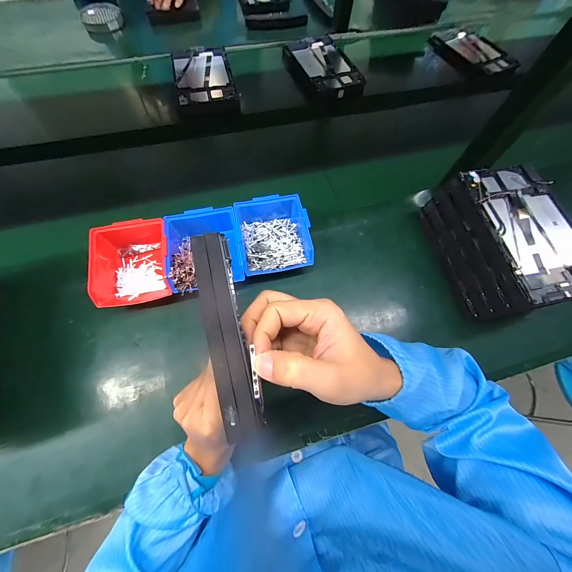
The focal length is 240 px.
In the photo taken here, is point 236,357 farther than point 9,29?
No

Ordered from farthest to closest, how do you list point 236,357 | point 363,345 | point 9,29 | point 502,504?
point 9,29 > point 502,504 > point 363,345 > point 236,357

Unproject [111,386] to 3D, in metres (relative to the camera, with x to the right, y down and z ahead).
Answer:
(-0.274, 0.158, 0.384)

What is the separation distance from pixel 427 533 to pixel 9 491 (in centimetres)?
53.0

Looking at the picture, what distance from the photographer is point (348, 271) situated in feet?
1.504

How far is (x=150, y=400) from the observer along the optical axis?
0.380 meters

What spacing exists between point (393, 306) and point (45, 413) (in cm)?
58.4

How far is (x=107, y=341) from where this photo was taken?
16.00 inches

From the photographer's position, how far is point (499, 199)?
16.01 inches

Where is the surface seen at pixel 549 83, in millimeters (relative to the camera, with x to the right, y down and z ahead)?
(354, -272, 327)

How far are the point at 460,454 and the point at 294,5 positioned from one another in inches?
54.54

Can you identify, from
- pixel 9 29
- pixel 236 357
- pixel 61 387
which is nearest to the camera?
pixel 236 357

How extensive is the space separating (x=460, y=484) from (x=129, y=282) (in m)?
0.548

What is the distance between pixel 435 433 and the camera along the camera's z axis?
300 mm

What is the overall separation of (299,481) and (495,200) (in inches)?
21.69

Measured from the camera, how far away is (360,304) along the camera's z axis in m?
0.444

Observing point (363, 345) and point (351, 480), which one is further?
point (351, 480)

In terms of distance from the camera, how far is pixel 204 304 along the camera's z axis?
0.180 m

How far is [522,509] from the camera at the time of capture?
0.218 metres

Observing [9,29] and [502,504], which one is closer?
[502,504]

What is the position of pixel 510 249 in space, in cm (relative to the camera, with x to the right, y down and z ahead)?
(34.7, -5.7, 37.7)

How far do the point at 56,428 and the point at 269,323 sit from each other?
1.356 ft

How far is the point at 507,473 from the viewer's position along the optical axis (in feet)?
0.795
